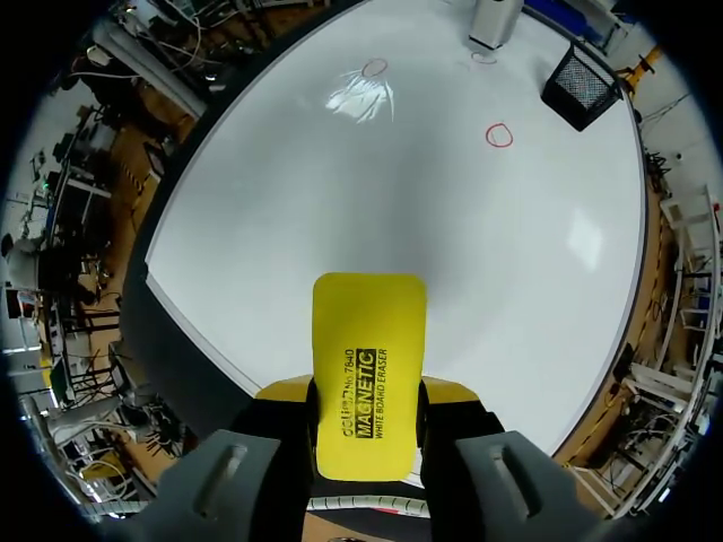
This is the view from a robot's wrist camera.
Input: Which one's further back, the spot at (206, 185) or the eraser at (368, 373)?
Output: The spot at (206, 185).
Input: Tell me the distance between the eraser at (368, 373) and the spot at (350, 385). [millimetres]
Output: 9 mm.
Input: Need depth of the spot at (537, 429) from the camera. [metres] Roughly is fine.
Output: 0.17 m.
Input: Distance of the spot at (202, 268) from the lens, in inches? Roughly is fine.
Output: 8 in.
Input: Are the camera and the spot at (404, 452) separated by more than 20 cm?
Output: No.
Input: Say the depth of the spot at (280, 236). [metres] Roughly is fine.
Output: 0.20 m.
